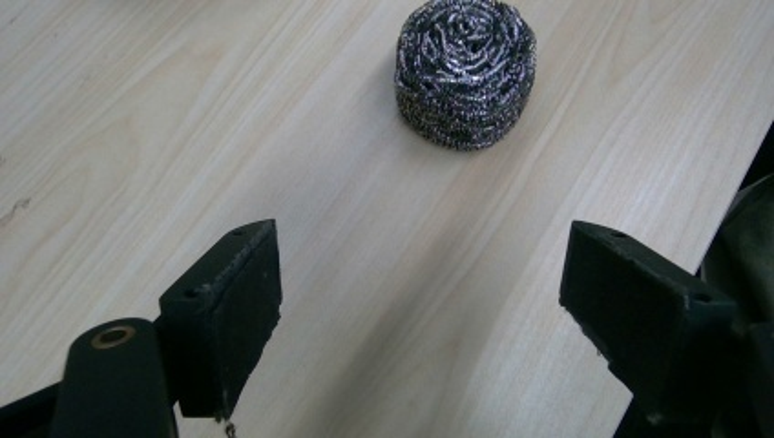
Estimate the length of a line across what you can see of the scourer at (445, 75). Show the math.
True span ≈ 5.3 cm
Endpoints: (395, 75), (533, 75)
Span in the image = 533 − 395 = 138 px
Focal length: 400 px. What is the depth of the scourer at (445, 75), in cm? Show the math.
Depth = focal length × true span / span in the image = 400 × 5.3 / 138 = 15.4 cm
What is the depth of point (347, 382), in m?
0.159
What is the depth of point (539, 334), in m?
0.160
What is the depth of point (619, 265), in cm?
8.0
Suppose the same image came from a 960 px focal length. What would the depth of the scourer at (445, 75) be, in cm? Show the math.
Depth = focal length × true span / span in the image = 960 × 5.3 / 138 = 36.9 cm
